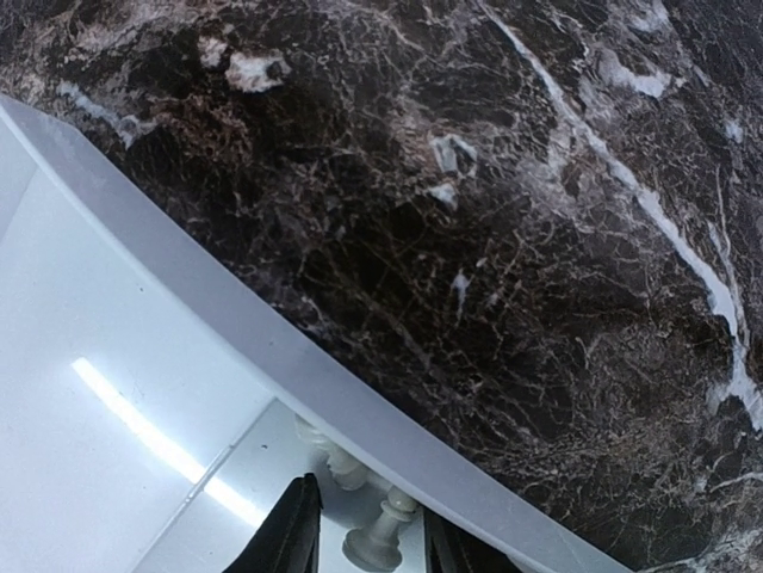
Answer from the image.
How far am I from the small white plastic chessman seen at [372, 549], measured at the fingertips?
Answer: about 0.014 m
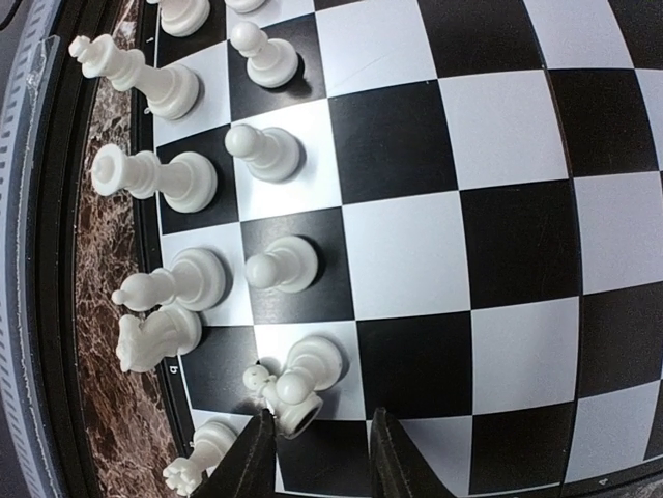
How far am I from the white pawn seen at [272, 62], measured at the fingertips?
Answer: about 0.106 m
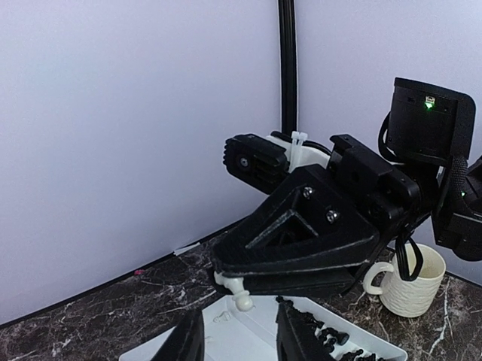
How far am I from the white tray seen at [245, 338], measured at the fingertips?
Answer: about 0.286 m
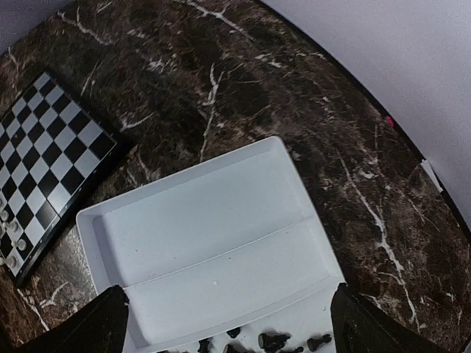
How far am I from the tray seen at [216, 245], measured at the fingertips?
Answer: about 0.198 m
